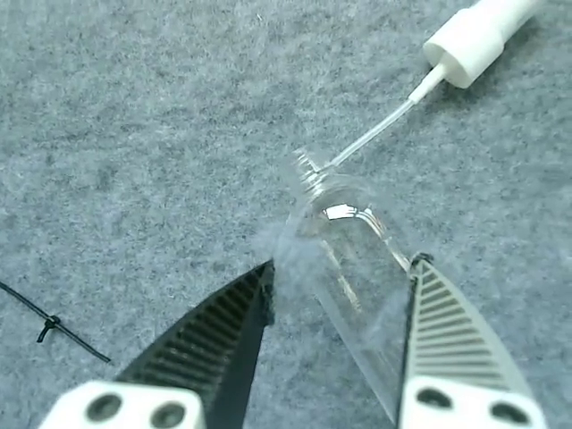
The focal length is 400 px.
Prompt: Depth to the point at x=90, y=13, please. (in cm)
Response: ~18.9 centimetres

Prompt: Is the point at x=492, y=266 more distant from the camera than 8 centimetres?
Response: yes

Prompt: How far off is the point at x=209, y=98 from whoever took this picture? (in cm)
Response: ~17.7 centimetres

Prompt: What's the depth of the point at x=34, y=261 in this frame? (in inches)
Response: ~7.6 inches

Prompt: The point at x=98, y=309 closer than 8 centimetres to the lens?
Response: no

